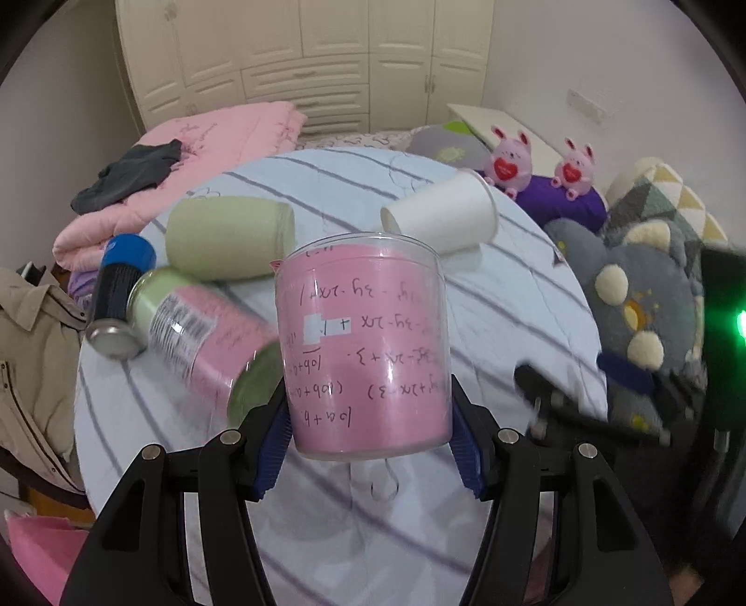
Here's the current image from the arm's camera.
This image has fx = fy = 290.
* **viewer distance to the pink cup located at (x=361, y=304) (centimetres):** 8.1
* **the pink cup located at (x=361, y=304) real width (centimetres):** 5.5
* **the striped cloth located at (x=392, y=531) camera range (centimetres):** 13.5
